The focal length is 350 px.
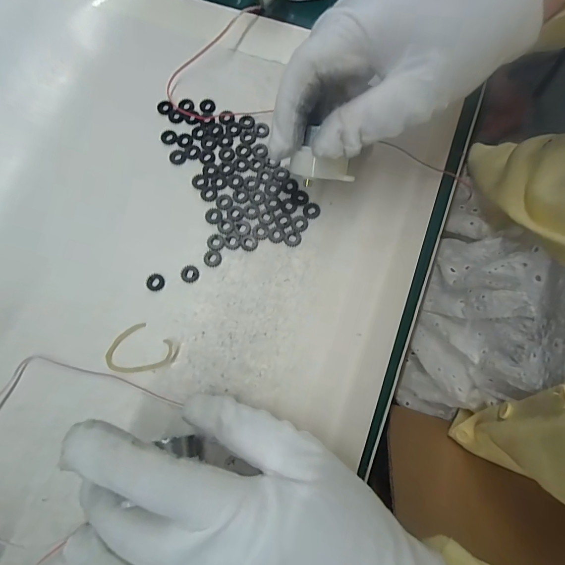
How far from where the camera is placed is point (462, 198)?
35.3cm

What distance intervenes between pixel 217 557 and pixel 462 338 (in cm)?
26.0

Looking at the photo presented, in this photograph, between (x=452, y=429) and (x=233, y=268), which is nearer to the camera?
(x=233, y=268)

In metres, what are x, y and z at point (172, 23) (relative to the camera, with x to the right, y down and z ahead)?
(-0.081, -0.192, 0.259)

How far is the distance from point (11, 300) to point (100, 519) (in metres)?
0.135

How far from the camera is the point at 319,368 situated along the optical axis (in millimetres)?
198

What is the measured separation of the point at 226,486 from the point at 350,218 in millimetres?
161

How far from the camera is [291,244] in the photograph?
0.707ft

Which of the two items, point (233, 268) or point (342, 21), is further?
point (233, 268)

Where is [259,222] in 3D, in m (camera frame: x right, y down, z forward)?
(-0.014, -0.038, 0.220)

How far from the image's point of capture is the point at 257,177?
227 mm

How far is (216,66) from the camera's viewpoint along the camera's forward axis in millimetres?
248

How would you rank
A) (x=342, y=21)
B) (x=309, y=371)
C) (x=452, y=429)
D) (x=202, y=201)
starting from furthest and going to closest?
(x=452, y=429) → (x=202, y=201) → (x=309, y=371) → (x=342, y=21)

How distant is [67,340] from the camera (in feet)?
0.667

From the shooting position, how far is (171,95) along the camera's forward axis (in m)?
0.240

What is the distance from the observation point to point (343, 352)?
7.90 inches

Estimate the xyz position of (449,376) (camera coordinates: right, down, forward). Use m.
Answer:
(0.152, 0.085, 0.319)

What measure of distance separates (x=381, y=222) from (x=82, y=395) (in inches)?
8.03

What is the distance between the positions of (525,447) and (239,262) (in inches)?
8.75

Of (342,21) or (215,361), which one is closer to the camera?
(342,21)

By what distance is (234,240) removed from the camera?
217mm

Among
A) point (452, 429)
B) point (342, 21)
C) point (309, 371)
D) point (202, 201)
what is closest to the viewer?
point (342, 21)

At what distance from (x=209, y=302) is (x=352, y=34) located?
0.153 metres
